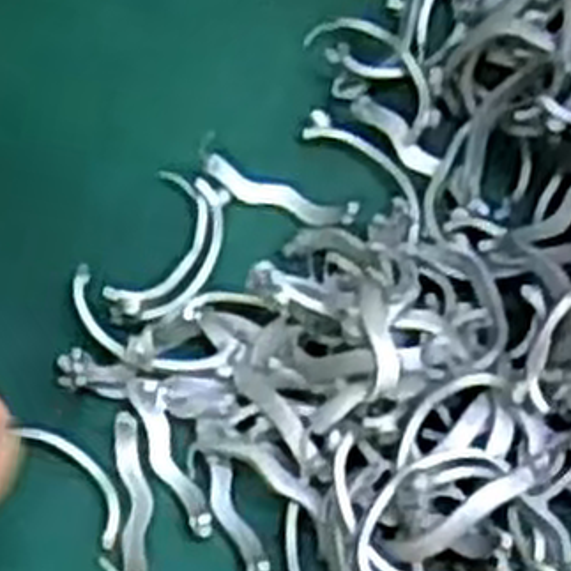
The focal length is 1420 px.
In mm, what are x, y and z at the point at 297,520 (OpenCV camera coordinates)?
(2, 43, 258)

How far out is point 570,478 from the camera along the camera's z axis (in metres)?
0.268

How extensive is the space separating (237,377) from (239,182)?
0.043 meters

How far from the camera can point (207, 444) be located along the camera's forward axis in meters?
0.264

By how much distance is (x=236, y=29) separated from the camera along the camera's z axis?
1.010ft

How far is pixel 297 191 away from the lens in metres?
0.290

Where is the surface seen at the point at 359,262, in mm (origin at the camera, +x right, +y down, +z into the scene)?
(14, -4, 281)

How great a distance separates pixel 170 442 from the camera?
266 millimetres

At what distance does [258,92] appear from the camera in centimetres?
30.2

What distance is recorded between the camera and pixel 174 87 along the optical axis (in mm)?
303

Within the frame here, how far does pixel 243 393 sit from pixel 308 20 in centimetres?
8.7

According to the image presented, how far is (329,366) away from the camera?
0.265 metres

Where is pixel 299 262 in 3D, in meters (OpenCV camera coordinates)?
(0.003, -0.004, 0.285)

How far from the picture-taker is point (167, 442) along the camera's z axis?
0.874 ft
